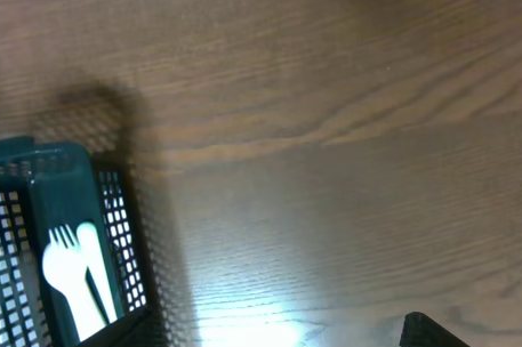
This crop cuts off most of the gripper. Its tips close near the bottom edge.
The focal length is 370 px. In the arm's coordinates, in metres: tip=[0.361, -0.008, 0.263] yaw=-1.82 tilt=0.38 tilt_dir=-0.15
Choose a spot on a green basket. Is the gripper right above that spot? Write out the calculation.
Green basket: at (19, 204)
Where the gripper would land: (290, 224)
Offset right in the image ≈ -0.265 m
Offset up in the image ≈ 0.017 m
Image right, in the arm's axes = (cos(yaw), sin(yaw)) = (cos(-1.82), sin(-1.82)) = (-0.247, -0.969)
Image up, in the arm's axes = (-sin(yaw), cos(yaw)) = (0.969, -0.247)
Move = offset right × image right + offset up × image up = -0.265 × (-0.247, -0.969) + 0.017 × (0.969, -0.247) = (0.082, 0.253) m
Goal = tip + move = (0.361, -0.008) + (0.082, 0.253) = (0.443, 0.245) m
Length of the move = √(0.082² + 0.253²) = 0.266 m
Lined up (within 0.02 m)? 0.266 ≥ 0.02, so no
